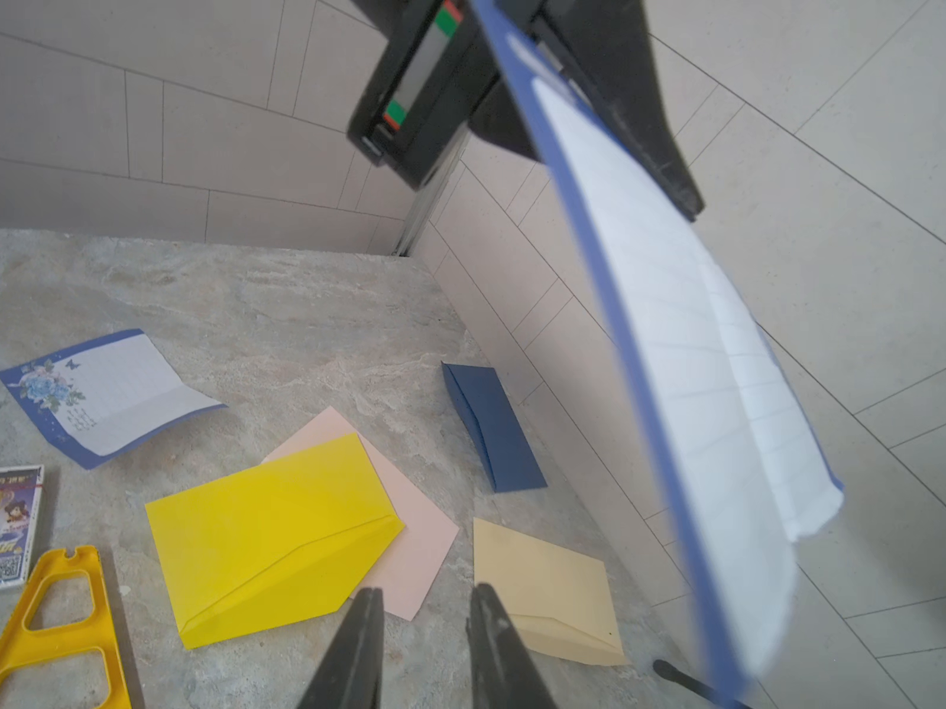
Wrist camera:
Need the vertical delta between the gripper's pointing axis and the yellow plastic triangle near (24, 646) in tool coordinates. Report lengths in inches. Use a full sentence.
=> The TCP, moving up or down in the tool frame to center on the yellow plastic triangle near (24, 646), needs to go 7.4 inches down.
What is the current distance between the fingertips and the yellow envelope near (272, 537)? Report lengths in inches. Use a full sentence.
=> Measured at the fingertips, my distance to the yellow envelope near (272, 537) is 13.7 inches.
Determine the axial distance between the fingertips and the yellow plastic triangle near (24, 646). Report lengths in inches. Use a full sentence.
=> The remaining forward travel before the fingers are even with the yellow plastic triangle near (24, 646) is 4.0 inches.
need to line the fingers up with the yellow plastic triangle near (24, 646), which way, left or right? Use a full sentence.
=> With respect to the fingers, the yellow plastic triangle near (24, 646) is located on the left.
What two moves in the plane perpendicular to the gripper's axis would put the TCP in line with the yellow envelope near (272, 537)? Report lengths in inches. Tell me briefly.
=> The gripper should go 5.9 inches left and 8.8 inches down.
